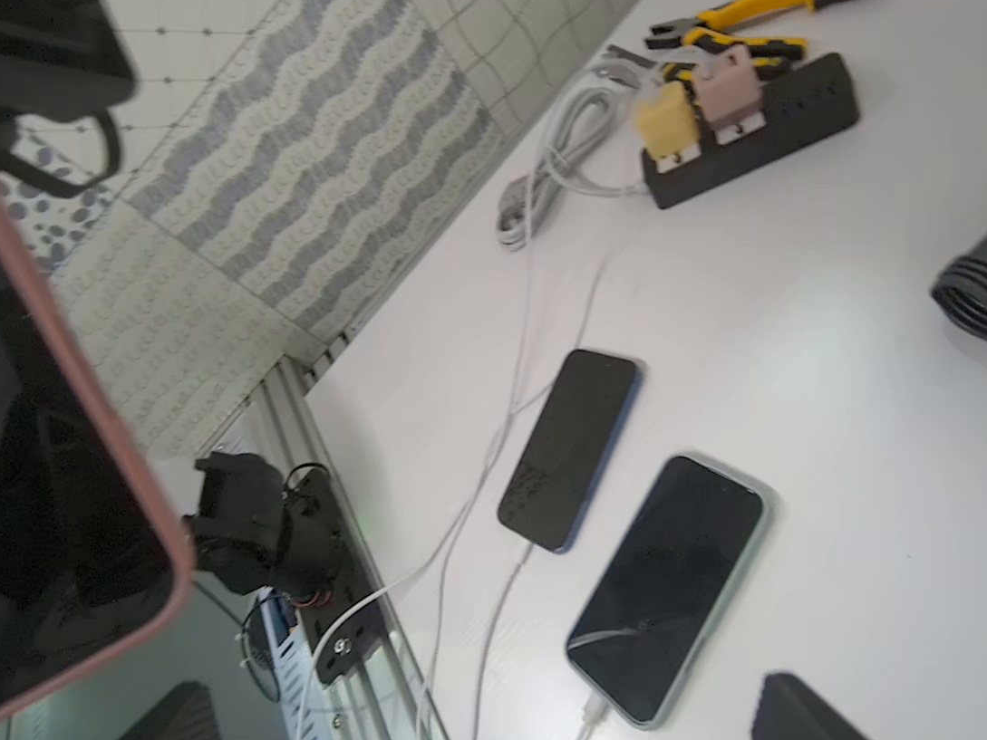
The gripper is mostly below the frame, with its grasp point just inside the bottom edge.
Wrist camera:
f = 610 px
Tell me the sideways distance I'd have to cover to line up with the phone located at x=661, y=591. Give it in centimeters. 11.0 cm right.
Robot self-check: advance 40 cm in gripper direction; still short of the phone located at x=661, y=591? No.
